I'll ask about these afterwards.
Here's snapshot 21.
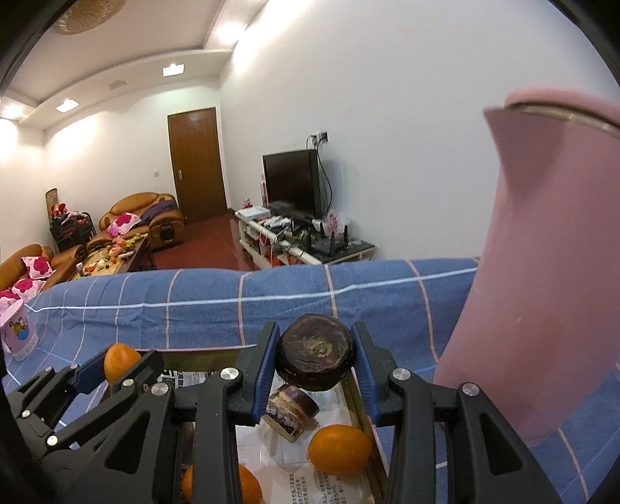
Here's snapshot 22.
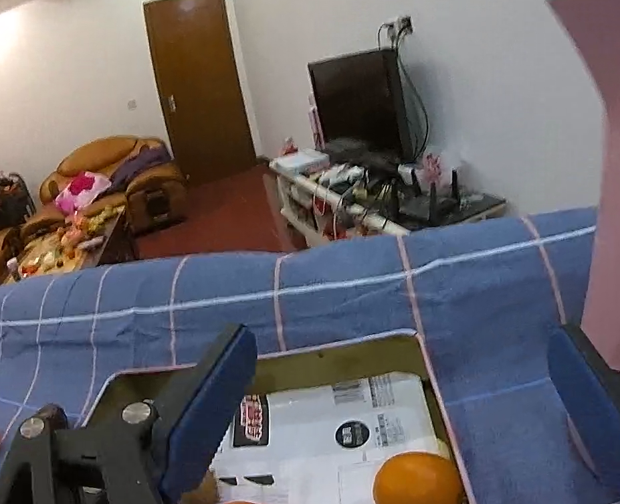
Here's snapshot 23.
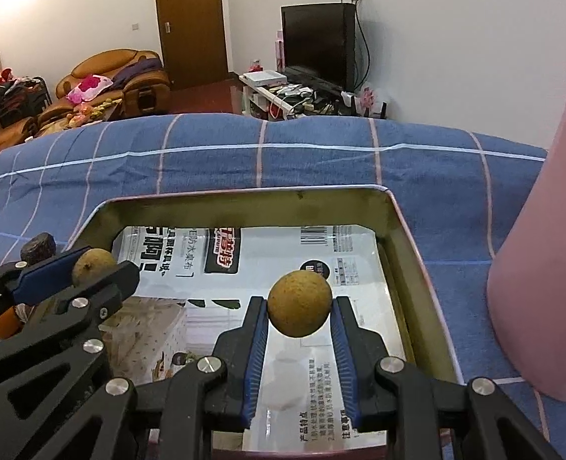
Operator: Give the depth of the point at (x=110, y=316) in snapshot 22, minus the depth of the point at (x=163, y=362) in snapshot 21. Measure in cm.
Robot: 18.8 centimetres
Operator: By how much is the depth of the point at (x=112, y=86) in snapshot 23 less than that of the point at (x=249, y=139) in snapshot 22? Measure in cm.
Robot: 171.0 centimetres
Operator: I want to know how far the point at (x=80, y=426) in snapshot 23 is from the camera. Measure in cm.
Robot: ~4.8 centimetres
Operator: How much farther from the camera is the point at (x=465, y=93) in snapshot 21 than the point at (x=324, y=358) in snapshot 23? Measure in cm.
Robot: 42.5 centimetres
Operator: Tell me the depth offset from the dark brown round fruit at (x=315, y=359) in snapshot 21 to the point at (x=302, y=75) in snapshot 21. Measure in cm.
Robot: ~123.6 centimetres
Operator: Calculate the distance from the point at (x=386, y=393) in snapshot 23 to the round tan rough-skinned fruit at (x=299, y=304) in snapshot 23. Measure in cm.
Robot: ~4.9 centimetres
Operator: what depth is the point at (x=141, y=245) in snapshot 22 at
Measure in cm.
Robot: ~312.7 centimetres
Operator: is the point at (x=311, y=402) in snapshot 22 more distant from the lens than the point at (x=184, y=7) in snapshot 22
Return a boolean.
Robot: false
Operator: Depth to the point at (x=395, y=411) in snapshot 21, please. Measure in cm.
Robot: ~6.1 centimetres
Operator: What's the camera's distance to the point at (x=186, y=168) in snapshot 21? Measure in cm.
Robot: ~350.1 centimetres
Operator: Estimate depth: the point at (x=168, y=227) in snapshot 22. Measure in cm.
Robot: ~333.6 centimetres
